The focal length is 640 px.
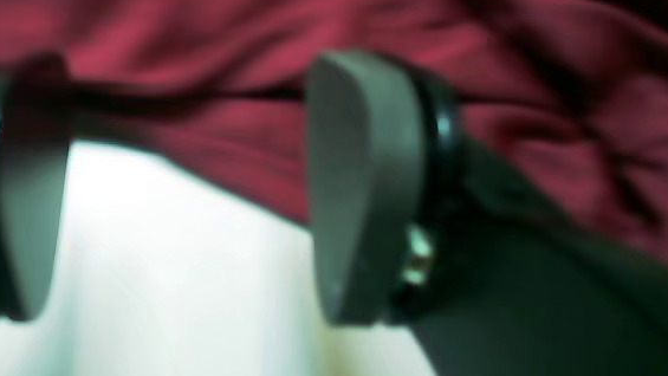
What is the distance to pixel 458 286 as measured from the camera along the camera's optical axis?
87 millimetres

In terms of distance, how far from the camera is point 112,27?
155 millimetres

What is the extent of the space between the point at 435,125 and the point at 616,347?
0.031 m

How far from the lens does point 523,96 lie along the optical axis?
17.9 centimetres

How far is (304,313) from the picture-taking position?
159mm

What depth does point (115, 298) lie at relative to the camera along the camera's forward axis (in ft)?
0.476

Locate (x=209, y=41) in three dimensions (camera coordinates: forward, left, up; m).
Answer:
(0.163, 0.032, 0.038)

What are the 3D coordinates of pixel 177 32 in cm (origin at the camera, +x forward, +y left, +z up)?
(16.0, 4.0, 4.0)

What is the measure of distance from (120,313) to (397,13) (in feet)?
0.339

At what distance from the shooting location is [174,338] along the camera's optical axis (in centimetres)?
14.7

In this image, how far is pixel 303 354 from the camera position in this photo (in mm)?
156

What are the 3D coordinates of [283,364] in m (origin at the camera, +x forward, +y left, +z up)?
(0.154, 0.013, -0.041)

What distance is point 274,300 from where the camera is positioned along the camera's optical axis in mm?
157

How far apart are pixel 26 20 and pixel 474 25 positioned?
116 mm

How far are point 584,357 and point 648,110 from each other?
139 mm

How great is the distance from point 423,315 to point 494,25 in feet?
0.350

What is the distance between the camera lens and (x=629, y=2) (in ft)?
0.637
